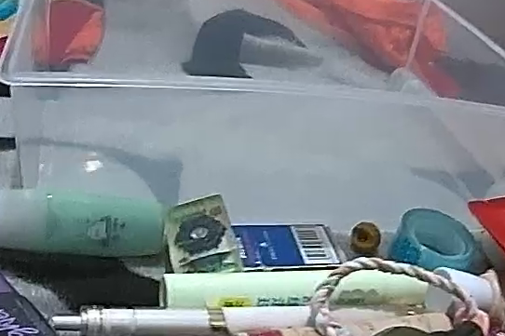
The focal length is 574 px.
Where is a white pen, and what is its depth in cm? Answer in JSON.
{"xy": [150, 322], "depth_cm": 18.4}
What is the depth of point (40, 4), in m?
0.272
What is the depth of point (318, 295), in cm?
19.0
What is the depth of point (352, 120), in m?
0.215
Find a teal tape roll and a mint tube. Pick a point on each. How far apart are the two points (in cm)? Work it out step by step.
Teal tape roll: at (434, 235), depth ~ 24.3 cm
Mint tube: at (74, 221), depth ~ 21.1 cm
Difference in the image plane ~ 15.4 cm
Depth difference = 24.3 - 21.1 = 3.2 cm
Total distance = sqrt(difference in the image plane**2 + depth difference**2) = sqrt(15.4**2 + 3.2**2) = 15.7 cm
